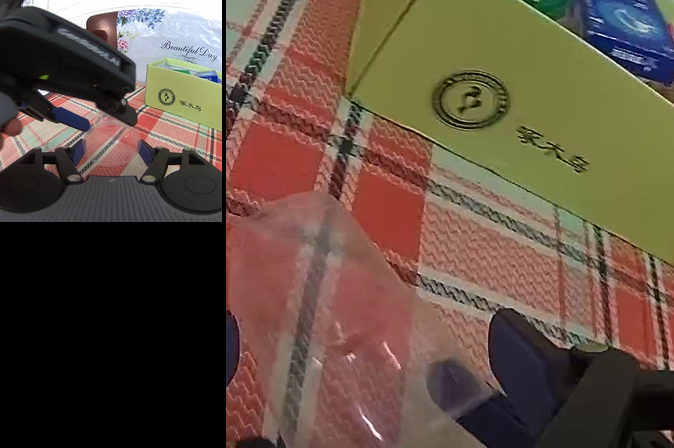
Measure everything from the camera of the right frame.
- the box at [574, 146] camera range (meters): 0.283
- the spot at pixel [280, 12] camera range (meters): 0.269
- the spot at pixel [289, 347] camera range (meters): 0.191
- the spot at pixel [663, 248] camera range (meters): 0.348
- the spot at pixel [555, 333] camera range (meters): 0.270
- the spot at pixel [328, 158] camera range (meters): 0.241
